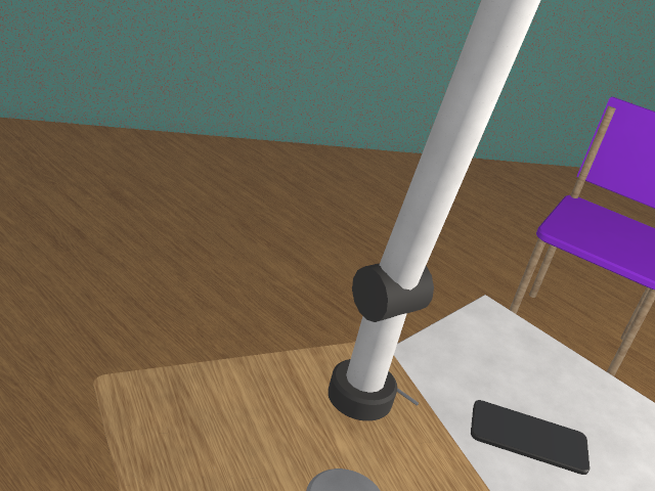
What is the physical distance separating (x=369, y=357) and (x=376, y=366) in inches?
0.61

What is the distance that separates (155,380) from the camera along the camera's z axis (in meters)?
0.908

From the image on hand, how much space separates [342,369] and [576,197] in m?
2.071

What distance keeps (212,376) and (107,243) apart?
1.918 meters

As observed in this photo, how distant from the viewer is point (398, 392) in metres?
0.976

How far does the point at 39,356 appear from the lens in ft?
7.129

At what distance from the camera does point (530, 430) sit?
3.138 ft

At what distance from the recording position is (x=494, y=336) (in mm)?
1133

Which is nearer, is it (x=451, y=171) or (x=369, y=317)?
(x=451, y=171)

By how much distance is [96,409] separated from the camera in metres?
2.045

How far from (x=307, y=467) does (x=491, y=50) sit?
48.8 cm

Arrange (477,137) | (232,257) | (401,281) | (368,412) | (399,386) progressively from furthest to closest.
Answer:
(232,257), (399,386), (368,412), (401,281), (477,137)

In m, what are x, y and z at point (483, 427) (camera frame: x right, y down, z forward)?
(0.197, 0.230, 0.944)

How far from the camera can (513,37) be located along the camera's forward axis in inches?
26.06

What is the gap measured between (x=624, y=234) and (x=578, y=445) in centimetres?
181.3

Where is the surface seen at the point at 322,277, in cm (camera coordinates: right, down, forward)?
(-1.7, 12.2, 282.3)

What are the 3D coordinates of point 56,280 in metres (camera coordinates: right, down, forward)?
(-0.901, 0.118, 2.486)

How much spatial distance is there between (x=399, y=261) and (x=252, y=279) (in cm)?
194.0

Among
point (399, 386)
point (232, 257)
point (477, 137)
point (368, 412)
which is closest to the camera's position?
point (477, 137)

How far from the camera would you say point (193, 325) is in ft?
7.976

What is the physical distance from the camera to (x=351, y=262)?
295.7cm

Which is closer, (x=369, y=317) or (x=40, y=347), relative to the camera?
(x=369, y=317)

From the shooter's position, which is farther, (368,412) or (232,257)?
(232,257)
